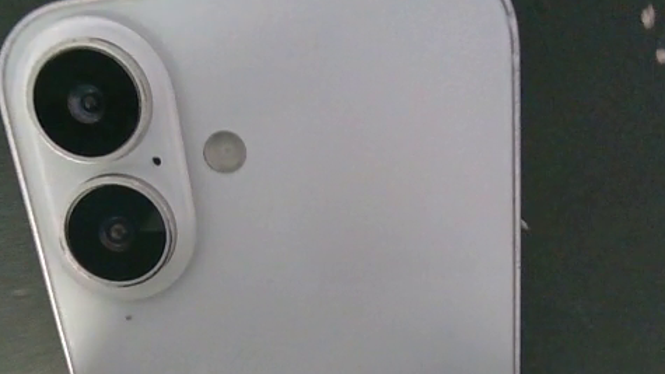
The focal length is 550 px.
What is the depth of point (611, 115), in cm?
9.5
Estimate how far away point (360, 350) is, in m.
0.083
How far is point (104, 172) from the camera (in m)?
0.076
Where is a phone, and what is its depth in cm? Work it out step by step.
Position in the image: (266, 163)
Endpoints: (45, 273), (517, 269)
Size in the image = √((517 - 45)² + (273 - 269)²) = 472 px
Actual size ≈ 7.0 cm
Distance = focal length × actual size / size in the image = 550 × 7.0 / 472 = 8.2 cm
